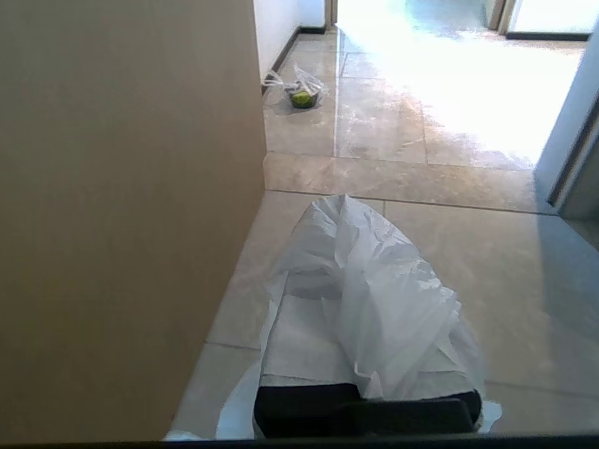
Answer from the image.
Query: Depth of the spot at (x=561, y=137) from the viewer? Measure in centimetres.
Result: 126.1
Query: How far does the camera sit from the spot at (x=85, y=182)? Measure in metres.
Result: 0.490
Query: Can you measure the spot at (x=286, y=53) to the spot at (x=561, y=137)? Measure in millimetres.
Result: 1682
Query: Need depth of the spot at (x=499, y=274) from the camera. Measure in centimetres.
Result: 108.1
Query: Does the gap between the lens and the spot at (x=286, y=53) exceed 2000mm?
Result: yep
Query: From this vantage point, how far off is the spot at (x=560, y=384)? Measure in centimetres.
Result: 84.2
